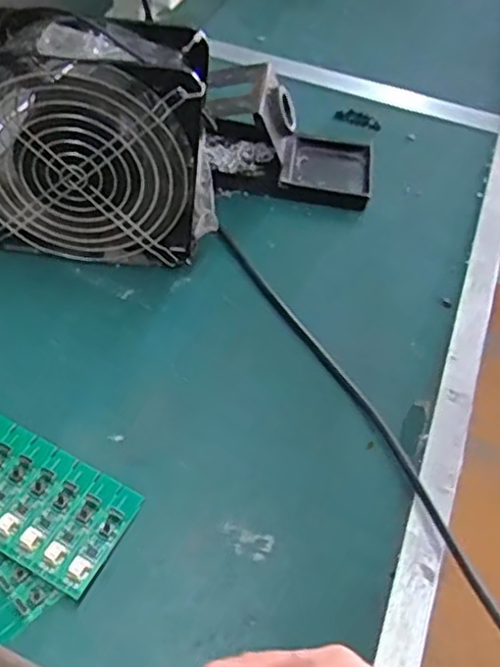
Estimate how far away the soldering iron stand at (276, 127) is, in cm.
53.6
